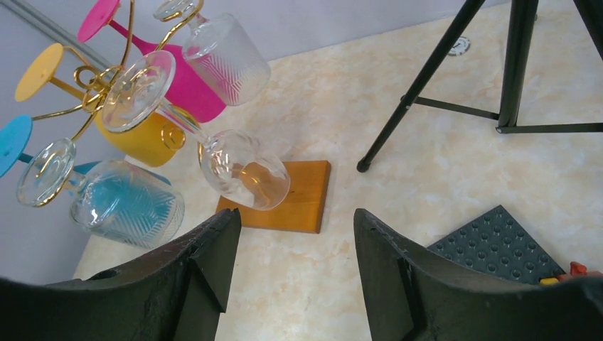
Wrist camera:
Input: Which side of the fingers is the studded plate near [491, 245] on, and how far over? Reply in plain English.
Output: I'd say 0.225 meters to the right.
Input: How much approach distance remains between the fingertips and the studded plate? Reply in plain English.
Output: About 0.083 meters along the axis.
